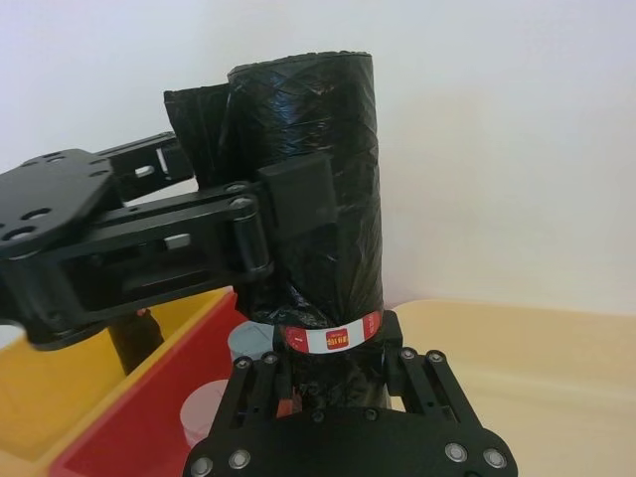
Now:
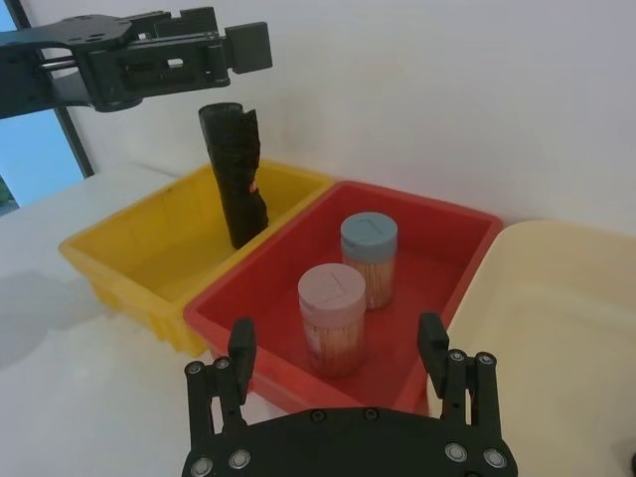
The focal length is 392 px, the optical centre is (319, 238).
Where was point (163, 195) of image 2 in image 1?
hidden
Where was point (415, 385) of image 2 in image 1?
out of view
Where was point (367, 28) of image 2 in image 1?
hidden
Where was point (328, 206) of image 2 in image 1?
[221, 316]
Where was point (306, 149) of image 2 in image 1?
hidden
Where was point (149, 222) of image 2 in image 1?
[21, 365]
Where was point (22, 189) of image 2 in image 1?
out of view
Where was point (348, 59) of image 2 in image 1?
hidden
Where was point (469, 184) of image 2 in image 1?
hidden
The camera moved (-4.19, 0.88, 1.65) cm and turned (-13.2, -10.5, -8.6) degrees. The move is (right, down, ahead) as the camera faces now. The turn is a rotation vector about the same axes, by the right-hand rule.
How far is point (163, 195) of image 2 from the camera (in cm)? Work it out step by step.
Same point in image 1: hidden, so can't triangulate
Estimated depth ~ 45.9 cm
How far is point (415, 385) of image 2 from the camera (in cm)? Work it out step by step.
Same point in image 1: out of view, so can't triangulate
Estimated depth ~ 23.3 cm
